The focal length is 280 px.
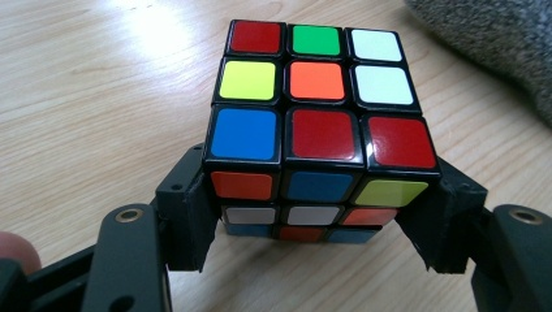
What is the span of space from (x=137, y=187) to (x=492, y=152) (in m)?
0.168

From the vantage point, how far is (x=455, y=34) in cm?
16.6

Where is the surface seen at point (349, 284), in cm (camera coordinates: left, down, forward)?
(-2.7, 4.7, 10.4)

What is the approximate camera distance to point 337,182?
2.62 inches

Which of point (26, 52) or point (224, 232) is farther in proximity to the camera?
point (26, 52)

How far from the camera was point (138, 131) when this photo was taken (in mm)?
137

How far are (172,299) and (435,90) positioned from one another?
0.546ft

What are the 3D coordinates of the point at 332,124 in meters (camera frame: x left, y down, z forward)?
(-0.014, -0.008, 0.069)

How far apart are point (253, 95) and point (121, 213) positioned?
0.042m

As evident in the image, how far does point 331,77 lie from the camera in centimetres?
7.8

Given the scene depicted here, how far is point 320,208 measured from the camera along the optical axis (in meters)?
0.079

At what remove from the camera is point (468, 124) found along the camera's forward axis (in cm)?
14.7

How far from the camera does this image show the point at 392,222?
11.7cm

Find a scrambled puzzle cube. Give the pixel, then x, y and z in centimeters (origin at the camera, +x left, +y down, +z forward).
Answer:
[311,122], at (-0.9, -0.8, 6.9)

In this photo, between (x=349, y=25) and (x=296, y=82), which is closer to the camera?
(x=296, y=82)

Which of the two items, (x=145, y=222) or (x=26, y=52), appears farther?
(x=26, y=52)

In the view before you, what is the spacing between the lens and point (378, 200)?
74 mm

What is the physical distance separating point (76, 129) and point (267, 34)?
0.110 m
